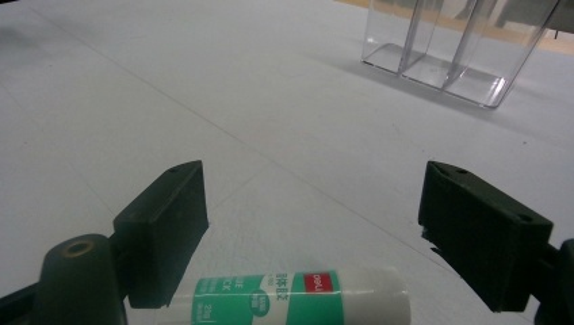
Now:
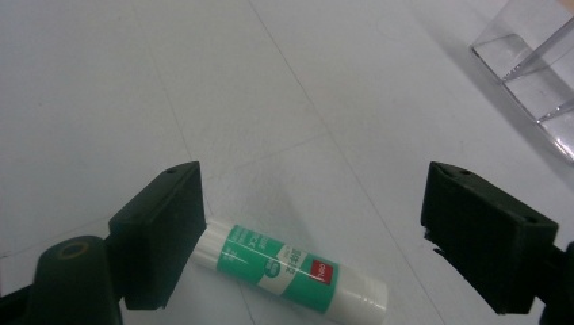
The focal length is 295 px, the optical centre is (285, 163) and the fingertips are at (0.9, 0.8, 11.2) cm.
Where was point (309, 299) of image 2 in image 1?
[317, 318]
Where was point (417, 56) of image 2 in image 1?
[323, 80]
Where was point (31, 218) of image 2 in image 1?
out of view
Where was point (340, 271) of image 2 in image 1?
[338, 273]
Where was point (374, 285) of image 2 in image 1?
[381, 272]
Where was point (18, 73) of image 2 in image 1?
out of view
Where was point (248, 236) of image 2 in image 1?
[219, 282]
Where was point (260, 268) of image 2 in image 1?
[246, 311]
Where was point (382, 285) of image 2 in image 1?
[390, 268]
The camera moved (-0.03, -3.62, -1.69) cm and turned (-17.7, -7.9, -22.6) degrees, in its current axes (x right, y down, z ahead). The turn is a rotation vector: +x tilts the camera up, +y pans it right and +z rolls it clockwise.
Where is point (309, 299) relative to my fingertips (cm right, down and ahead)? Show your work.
Same point in image 1: (317, 318)
Lens distortion: small
With the camera's turn undone = (317, 318) rotated by (17.7, 7.9, 22.6) degrees = (313, 226)
Disparity in y = 226 - 299 = -73 px
Pixels from centre = 226 - 163 = 63 px
Depth = (focal length * move down - pixels from centre * move ahead) / disparity = (295 * (-3.62) - 63 * (-1.69)) / (-73) = (-1067.9 - (-106.47)) / (-73) = -961.43 / (-73) = 13.2 cm
Right of the camera = (x - centre x) * depth / focal length = (309 - 285) * 13.2 / 295 = 1.1 cm
Down from the camera = (y - centre y) * depth / focal length = (299 - 163) * 13.2 / 295 = 6.1 cm
Offset = (right, down, depth) - fingertips = (1.1, 6.1, 13.2) - (0.9, 0.8, 11.2) = (0.2, 5.3, 2.0) cm
Between the fingers? no
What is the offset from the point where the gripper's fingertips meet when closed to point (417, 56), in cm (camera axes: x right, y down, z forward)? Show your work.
Same point in image 1: (323, 80)
Lens distortion: small
With the camera's turn undone = (323, 80) rotated by (17.7, 7.9, 22.6) degrees = (428, 1)
Disparity in y = 1 - 56 = -55 px
Pixels from centre = 1 - 163 = -162 px
Depth = (focal length * move down - pixels from centre * move ahead) / disparity = (295 * (-3.62) - (-162) * (-1.69)) / (-55) = (-1067.9 - 273.78) / (-55) = -1341.68 / (-55) = 24.4 cm
Right of the camera = (x - centre x) * depth / focal length = (417 - 285) * 24.4 / 295 = 10.9 cm
Down from the camera = (y - centre y) * depth / focal length = (56 - 163) * 24.4 / 295 = -8.9 cm
Offset = (right, down, depth) - fingertips = (10.9, -8.9, 24.4) - (0.9, 0.8, 11.2) = (10.0, -9.7, 13.2) cm
Between the fingers? no
